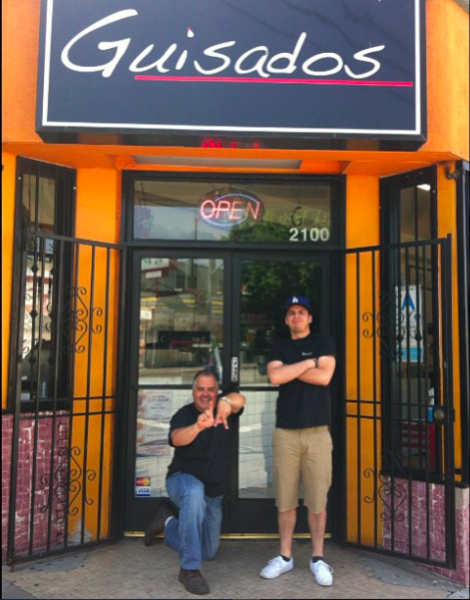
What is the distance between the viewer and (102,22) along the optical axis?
4246 millimetres

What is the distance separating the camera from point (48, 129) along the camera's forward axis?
413 cm

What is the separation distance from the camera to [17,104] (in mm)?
4309

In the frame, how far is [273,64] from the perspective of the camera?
13.9 feet

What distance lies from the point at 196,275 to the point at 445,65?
96.5 inches

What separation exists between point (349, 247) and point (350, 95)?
1.25m

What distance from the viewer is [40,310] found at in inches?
179

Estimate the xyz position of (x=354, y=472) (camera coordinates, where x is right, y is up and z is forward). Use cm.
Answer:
(93, -135, 486)

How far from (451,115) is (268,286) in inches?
75.2

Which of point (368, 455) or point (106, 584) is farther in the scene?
point (368, 455)

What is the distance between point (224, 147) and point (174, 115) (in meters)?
0.40

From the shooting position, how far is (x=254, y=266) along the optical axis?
5129 millimetres

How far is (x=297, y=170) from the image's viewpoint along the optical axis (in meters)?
5.04

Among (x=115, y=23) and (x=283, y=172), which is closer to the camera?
(x=115, y=23)

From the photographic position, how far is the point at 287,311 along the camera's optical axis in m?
4.54

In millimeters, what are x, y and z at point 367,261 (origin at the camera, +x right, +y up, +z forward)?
(1054, 306, 4953)

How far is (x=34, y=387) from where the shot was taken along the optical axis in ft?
15.3

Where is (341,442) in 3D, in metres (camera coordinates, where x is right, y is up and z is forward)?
(0.84, -1.12, 4.90)

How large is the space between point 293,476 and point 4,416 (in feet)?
6.78

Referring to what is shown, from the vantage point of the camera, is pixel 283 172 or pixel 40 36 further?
pixel 283 172

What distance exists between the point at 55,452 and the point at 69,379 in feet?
1.80
